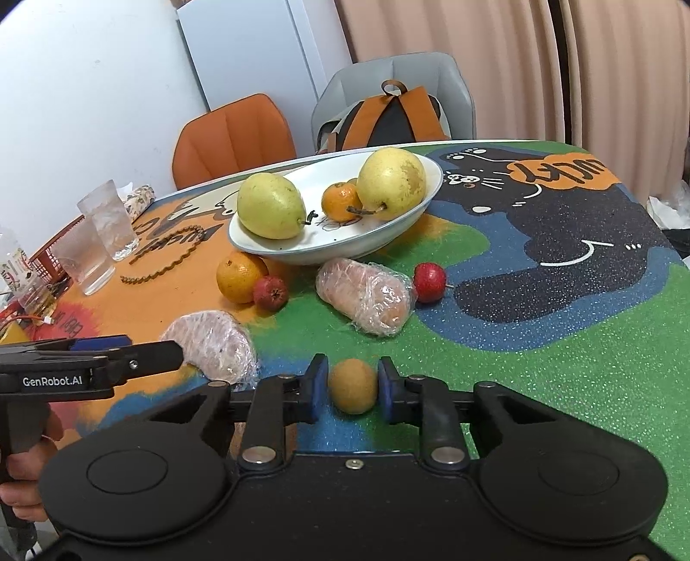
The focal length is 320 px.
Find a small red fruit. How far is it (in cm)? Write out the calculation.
Pixel: (270, 292)
Edge pixels: (253, 289), (288, 298)
Apparent size = √((288 − 253)² + (298 − 289)²) = 36 px
Physical size ≈ 2.7 cm
Distance from the camera = focal length × physical size / apparent size = 320 × 2.7 / 36 = 24.0 cm
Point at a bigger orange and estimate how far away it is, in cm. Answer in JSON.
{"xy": [239, 275], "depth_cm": 23.5}
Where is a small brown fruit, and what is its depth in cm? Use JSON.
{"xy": [352, 392], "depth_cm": 13.1}
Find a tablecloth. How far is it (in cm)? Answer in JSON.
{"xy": [560, 366], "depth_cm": 14.3}
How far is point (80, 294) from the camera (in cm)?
39.4
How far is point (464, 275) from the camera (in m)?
0.22
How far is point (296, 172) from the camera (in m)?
0.37
